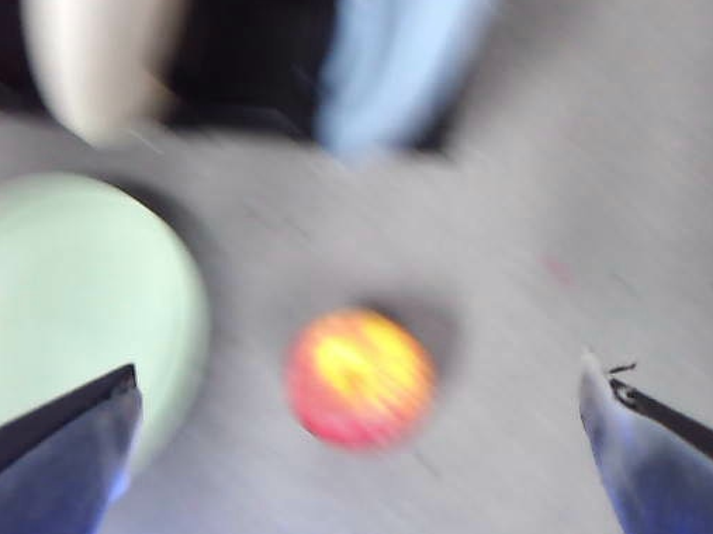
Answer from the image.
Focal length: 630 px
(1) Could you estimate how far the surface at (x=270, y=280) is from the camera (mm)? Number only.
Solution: 394
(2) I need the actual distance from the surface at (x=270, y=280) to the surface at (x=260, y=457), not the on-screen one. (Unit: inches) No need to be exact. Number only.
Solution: 4
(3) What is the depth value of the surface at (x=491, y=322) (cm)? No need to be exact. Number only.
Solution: 36
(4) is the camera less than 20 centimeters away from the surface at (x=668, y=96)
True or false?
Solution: false
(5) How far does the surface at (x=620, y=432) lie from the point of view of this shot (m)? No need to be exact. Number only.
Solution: 0.11
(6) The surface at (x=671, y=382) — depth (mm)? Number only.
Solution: 336
